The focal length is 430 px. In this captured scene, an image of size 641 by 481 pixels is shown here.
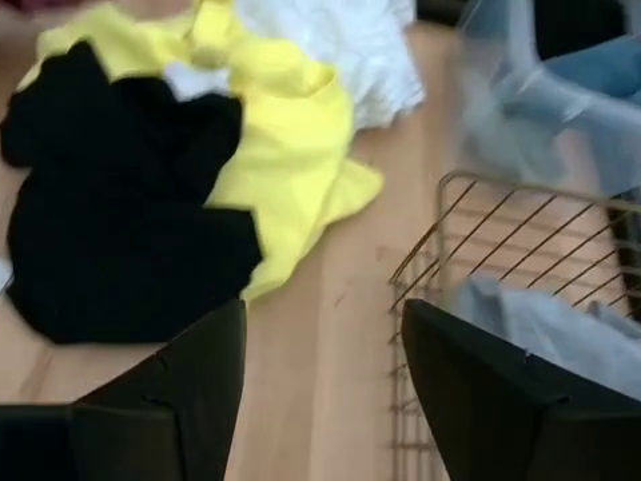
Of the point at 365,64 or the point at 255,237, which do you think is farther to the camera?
the point at 365,64

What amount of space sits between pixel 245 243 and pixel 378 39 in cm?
24.6

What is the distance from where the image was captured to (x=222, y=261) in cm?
25.8

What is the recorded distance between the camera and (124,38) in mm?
303

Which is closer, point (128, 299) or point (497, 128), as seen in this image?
point (128, 299)

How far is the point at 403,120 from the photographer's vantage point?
1.500ft

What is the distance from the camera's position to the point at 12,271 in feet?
0.92

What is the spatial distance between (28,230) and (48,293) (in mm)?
41

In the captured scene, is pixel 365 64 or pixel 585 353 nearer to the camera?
pixel 585 353

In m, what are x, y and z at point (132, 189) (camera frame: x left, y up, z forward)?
(0.109, 0.030, 0.243)

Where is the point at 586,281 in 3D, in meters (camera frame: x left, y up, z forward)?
(-0.254, -0.039, 0.436)

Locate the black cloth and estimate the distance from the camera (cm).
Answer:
[120, 215], 24.0 cm

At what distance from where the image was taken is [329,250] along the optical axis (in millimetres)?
373

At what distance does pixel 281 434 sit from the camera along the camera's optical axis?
30.2cm

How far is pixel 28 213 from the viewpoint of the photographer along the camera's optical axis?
24.3 centimetres

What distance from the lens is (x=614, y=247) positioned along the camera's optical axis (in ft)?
1.51

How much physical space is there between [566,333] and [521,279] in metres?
0.10

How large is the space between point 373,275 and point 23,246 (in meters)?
0.26
